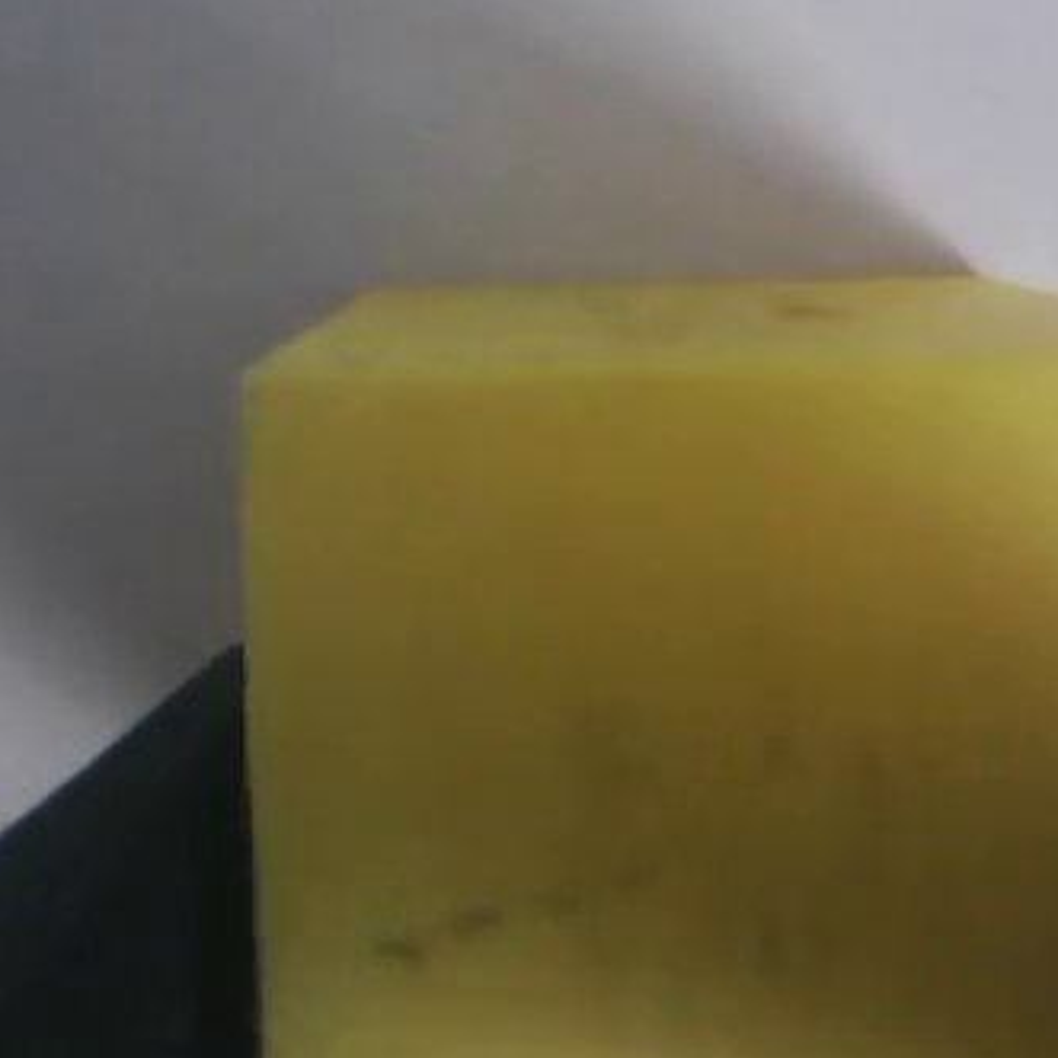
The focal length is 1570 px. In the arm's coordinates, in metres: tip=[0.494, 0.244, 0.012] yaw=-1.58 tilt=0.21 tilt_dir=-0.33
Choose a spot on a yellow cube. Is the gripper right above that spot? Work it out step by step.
Yellow cube: at (752, 660)
Where the gripper would land: (728, 754)
Gap right in the image: about -0.002 m
Gap up in the image: about 0.020 m
Image right, in the arm's axes = (cos(yaw), sin(yaw)) = (cos(-1.58), sin(-1.58)) = (-0.009, -1.000)
Image up, in the arm's axes = (-sin(yaw), cos(yaw)) = (1.000, -0.009)
Move = gap right * image right + gap up * image up = -0.002 * (-0.009, -1.000) + 0.020 * (1.000, -0.009) = (0.020, 0.002) m
Target = tip + move = (0.494, 0.244) + (0.020, 0.002) = (0.514, 0.246) m
Distance to move = sqrt(0.020^2 + 0.002^2) = 0.02010 m
Lined up (within 0.02 m)? 0.02010 >= 0.02, so no
